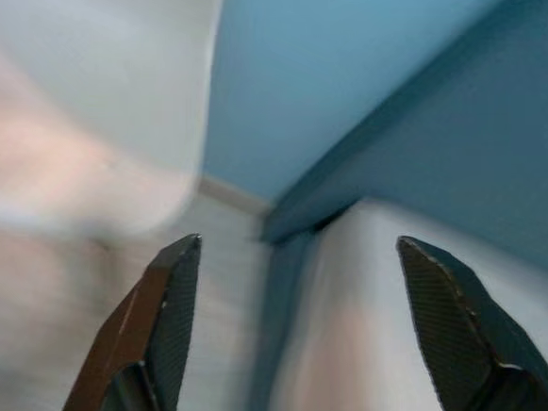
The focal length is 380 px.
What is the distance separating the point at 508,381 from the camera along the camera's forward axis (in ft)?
0.23

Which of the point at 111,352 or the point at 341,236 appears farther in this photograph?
the point at 341,236

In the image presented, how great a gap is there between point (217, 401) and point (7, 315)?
1.547 ft

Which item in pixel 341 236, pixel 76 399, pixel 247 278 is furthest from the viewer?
pixel 247 278

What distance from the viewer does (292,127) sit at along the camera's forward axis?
0.84 m

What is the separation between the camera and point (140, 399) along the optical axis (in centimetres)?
7.2

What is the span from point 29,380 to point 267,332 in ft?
1.62

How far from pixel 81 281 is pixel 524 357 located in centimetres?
90.8

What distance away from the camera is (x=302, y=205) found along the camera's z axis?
0.90 meters

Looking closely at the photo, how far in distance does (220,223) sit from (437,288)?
0.92m

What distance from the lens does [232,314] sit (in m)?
0.90

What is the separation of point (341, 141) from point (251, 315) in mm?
451

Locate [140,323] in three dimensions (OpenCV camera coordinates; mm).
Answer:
(-26, 23, 75)

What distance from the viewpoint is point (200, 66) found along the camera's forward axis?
1.842ft

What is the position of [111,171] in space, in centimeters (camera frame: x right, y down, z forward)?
(-20.4, -4.3, 48.0)

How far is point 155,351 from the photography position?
0.07 m

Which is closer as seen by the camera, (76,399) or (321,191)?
(76,399)

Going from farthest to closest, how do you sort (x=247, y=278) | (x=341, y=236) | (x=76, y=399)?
(x=247, y=278)
(x=341, y=236)
(x=76, y=399)

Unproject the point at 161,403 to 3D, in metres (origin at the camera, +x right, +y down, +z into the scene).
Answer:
(-0.022, 0.039, 0.076)

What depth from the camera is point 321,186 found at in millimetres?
859

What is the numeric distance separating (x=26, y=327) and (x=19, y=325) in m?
0.01

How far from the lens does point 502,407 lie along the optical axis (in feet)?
0.24

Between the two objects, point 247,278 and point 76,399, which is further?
point 247,278
